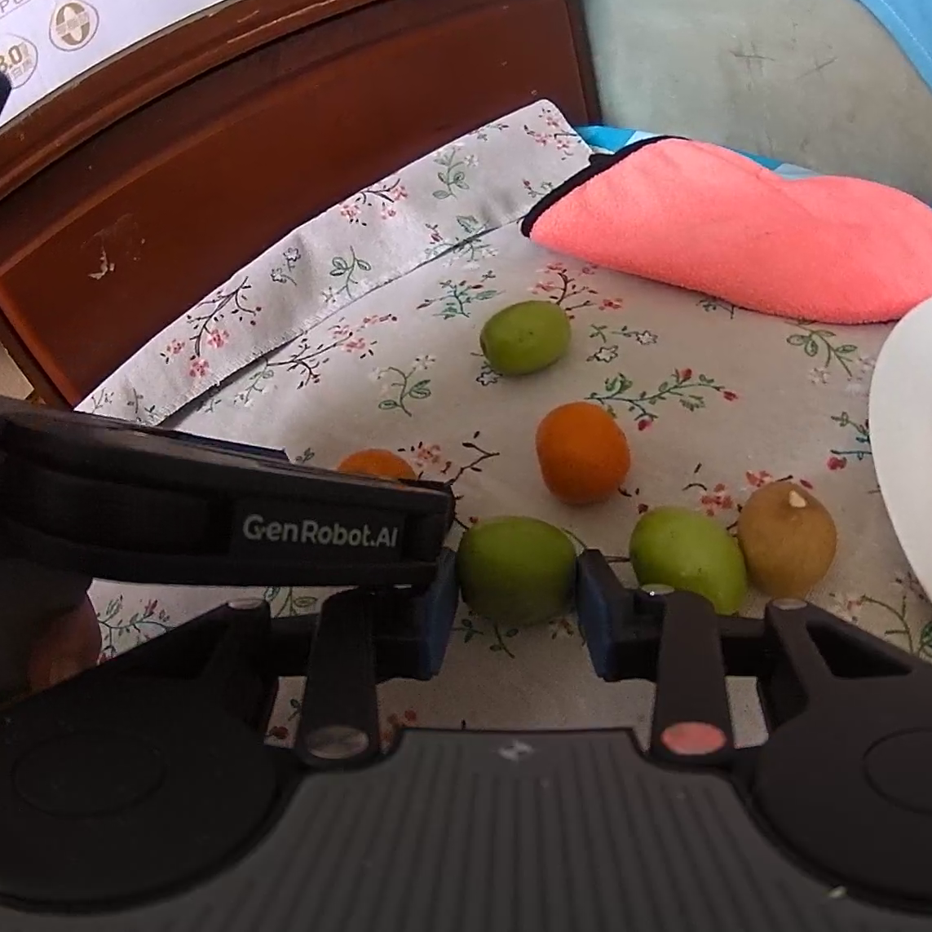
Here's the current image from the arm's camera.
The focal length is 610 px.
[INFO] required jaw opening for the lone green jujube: 3.6cm
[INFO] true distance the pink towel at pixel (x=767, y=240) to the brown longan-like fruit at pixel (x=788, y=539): 15.4cm
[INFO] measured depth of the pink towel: 24.3cm
